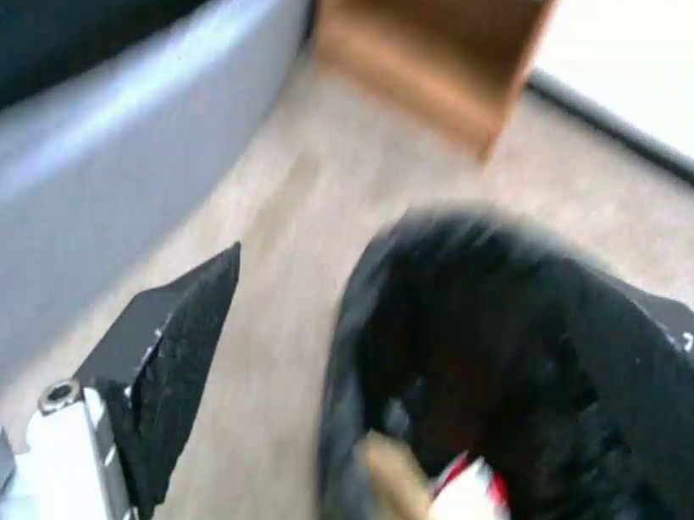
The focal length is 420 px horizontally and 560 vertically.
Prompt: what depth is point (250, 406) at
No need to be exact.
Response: Around 19 in

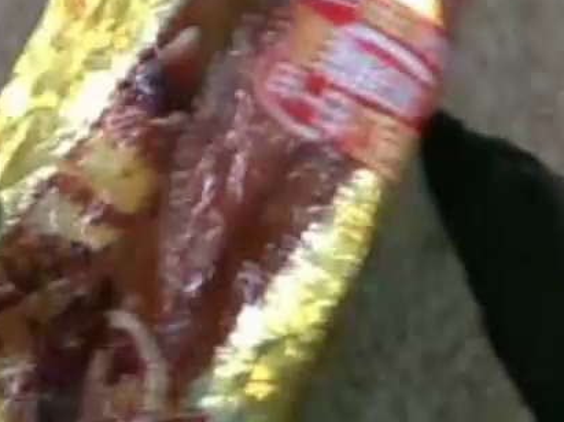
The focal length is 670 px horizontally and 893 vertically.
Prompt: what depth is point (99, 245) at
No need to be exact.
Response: Around 4 in

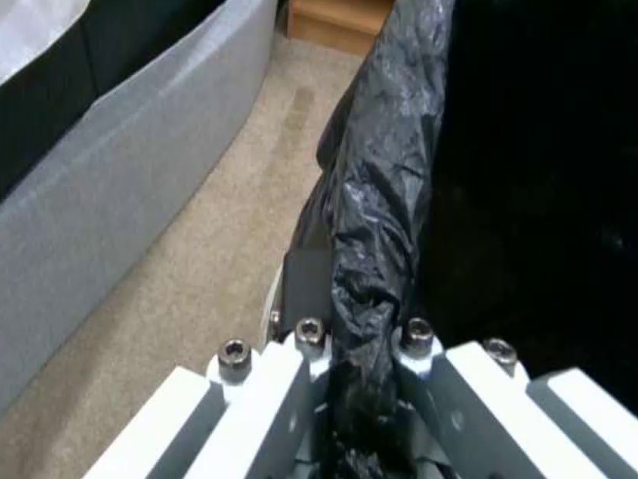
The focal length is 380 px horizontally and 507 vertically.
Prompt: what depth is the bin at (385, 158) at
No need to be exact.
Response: Around 4 in

